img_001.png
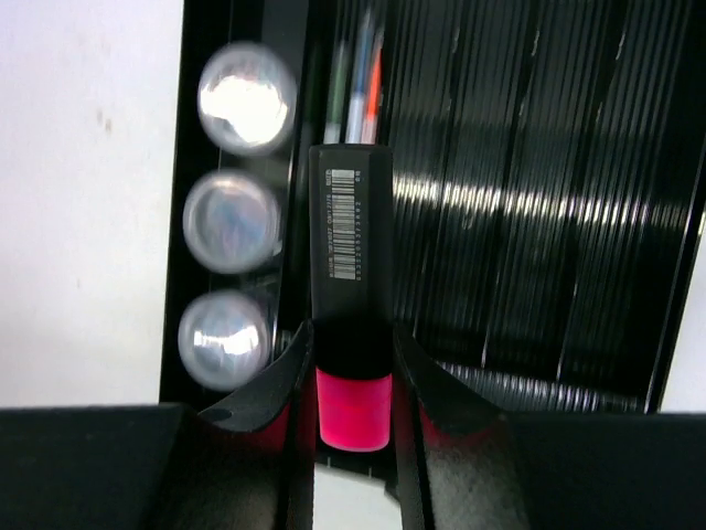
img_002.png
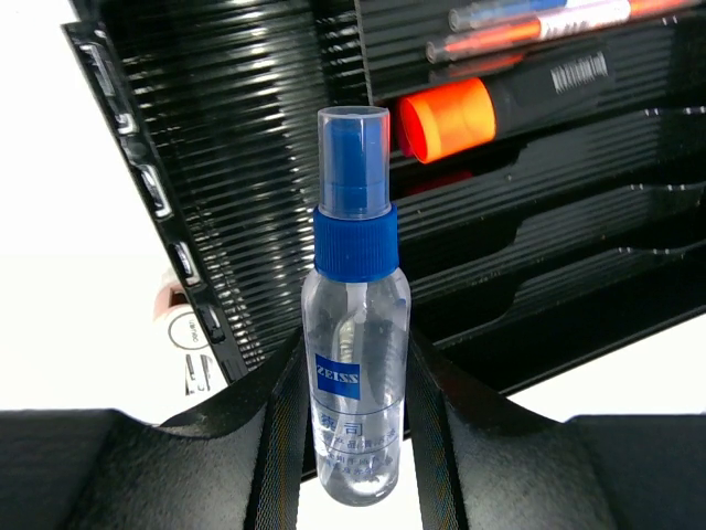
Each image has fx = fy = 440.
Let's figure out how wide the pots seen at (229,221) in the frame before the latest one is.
62 mm.
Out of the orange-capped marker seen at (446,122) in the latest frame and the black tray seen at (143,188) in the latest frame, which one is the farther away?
The orange-capped marker.
